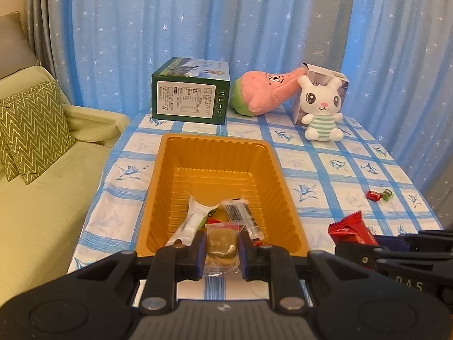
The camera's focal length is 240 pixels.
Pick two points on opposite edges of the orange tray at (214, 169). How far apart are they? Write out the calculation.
Physical span: about 21.4 cm
Edges: (147, 194), (290, 194)
Apparent span = 290 - 147 = 143 px
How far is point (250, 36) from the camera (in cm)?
77.9
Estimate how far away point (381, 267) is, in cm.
11.8
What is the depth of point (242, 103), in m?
0.652
